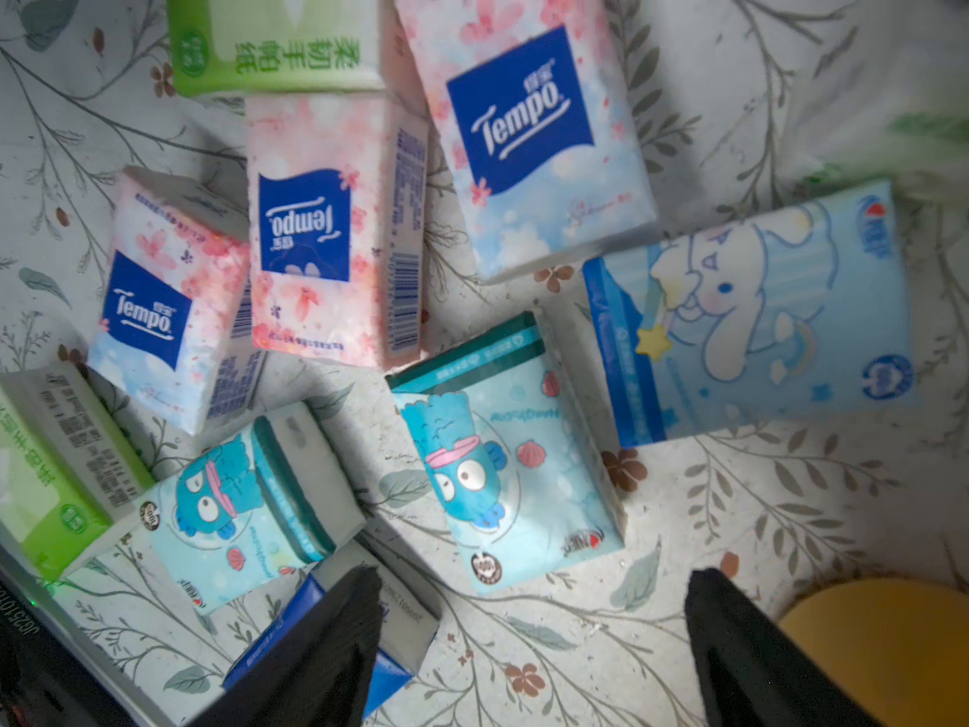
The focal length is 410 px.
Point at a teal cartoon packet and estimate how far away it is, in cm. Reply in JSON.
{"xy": [489, 410], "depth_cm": 12.3}
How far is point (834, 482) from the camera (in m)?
0.14
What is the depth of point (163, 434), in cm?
19.4
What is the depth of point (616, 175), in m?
0.11
